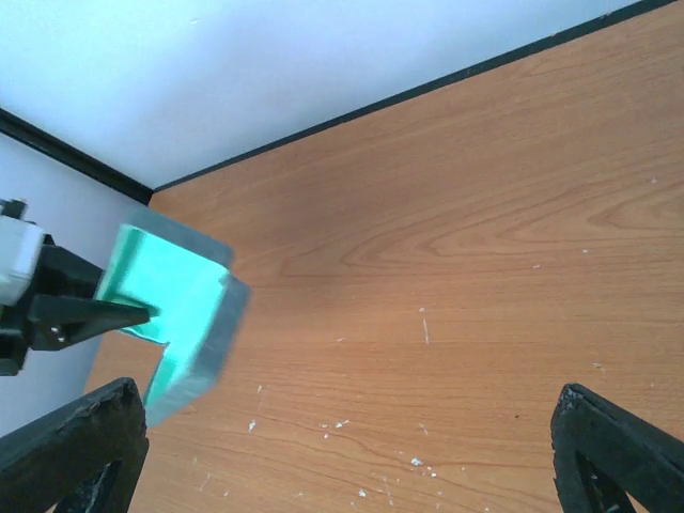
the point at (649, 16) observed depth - 14.0 in.
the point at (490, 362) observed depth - 12.7 in.
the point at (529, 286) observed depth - 12.9 in.
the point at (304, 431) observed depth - 15.7 in.
